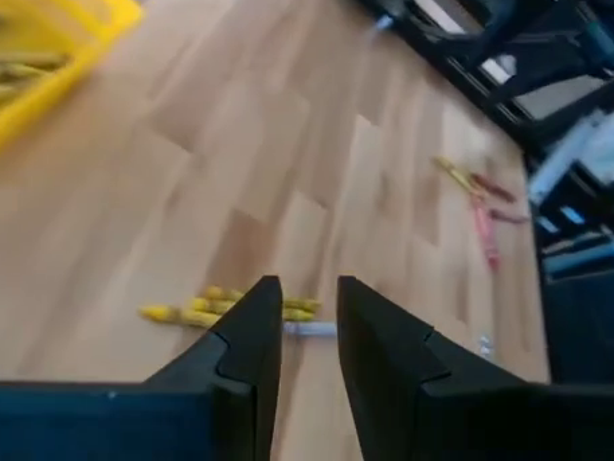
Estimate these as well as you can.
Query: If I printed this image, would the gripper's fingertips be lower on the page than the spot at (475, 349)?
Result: No
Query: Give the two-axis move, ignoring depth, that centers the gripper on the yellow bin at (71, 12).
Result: Left by 0.141 meters, then up by 0.088 meters
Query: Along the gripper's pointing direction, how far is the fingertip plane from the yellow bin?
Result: 0.211 meters
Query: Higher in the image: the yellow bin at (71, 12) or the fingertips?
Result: The yellow bin at (71, 12)
